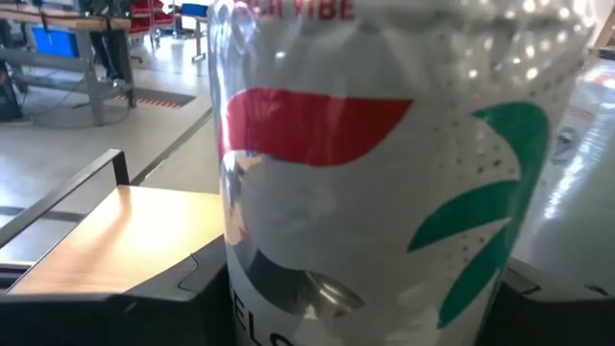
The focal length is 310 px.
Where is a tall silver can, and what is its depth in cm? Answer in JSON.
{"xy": [384, 173], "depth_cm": 4.7}
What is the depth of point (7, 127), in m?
2.37
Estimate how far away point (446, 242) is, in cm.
5.1
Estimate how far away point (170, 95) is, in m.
3.44
